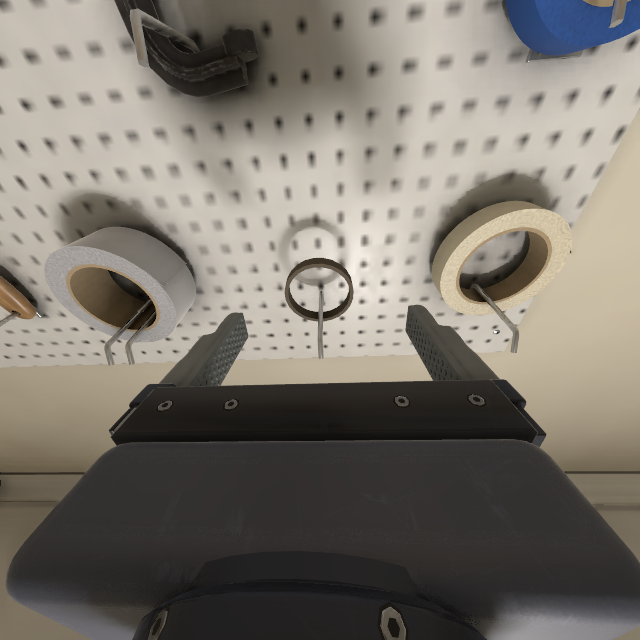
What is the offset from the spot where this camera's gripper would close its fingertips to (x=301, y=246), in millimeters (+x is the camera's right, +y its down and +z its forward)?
(-23, -81, 93)

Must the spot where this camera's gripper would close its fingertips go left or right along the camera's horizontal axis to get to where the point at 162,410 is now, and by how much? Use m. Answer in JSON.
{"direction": "left", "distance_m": 0.050}

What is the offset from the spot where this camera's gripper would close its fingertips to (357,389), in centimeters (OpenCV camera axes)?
(0.8, 2.1, -9.1)

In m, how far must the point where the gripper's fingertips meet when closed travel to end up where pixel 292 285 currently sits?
0.135

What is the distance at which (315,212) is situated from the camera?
236 mm

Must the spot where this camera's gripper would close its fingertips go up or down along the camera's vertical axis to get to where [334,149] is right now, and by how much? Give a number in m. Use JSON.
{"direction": "up", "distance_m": 0.149}

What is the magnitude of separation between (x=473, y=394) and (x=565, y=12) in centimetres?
23.2

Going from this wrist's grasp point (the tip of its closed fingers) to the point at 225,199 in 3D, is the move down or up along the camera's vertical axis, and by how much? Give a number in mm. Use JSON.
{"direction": "up", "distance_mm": 119}

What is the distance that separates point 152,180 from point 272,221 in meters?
0.115

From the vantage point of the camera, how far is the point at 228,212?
9.36 inches

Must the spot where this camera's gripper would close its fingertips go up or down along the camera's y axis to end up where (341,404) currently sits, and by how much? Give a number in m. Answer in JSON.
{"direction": "down", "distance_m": 0.023}

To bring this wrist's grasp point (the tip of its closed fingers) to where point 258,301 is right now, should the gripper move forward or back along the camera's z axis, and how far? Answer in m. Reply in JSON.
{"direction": "forward", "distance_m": 0.137}

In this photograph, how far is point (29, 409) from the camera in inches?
19.99

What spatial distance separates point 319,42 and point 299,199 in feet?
0.338

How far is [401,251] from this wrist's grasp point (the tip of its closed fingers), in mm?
148

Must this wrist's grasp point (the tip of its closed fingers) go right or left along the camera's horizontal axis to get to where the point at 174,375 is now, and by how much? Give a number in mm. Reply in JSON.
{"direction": "left", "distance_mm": 68}

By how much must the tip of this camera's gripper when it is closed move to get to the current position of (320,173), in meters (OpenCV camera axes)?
(-0.003, -0.135, 0.052)

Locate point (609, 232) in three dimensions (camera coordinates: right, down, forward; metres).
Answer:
(0.321, -0.097, 0.262)

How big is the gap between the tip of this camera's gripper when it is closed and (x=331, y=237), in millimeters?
124

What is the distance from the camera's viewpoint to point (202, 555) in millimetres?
41
